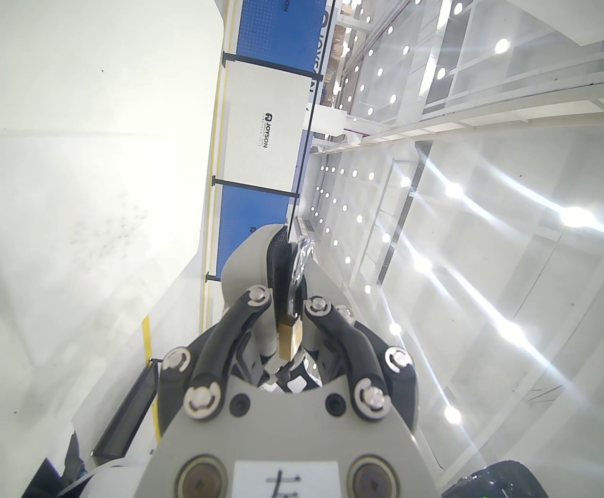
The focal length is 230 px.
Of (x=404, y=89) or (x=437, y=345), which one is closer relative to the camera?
(x=437, y=345)

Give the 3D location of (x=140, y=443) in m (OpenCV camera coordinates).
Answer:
(-1.559, 1.957, 2.122)

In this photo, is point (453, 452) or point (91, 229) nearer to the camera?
point (91, 229)

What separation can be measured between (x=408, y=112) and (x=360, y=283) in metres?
6.684

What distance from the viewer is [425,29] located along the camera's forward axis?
7.160 m

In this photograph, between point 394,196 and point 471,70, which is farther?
point 394,196

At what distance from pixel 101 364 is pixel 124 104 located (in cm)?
34.9

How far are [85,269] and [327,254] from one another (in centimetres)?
1131.4

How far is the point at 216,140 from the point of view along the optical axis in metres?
2.990

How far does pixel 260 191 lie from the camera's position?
3.244 m

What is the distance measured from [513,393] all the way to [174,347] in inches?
294.85

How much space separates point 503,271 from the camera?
5.590 m

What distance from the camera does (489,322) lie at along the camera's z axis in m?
5.717

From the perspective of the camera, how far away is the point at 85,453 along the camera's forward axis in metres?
1.245

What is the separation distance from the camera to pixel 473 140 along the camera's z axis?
635.6 centimetres

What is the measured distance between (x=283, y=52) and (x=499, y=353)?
25.645 feet

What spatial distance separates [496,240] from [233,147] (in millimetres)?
6930

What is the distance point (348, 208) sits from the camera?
1060.6cm

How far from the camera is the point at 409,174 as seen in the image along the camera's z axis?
808.5 cm

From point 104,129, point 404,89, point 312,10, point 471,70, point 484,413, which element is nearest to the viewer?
point 104,129

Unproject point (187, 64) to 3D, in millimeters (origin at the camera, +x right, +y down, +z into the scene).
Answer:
(-183, -319, 368)

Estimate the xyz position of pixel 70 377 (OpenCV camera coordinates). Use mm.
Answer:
(-264, 149, 245)

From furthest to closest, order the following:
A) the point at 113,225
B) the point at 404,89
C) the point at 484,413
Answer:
the point at 404,89
the point at 484,413
the point at 113,225
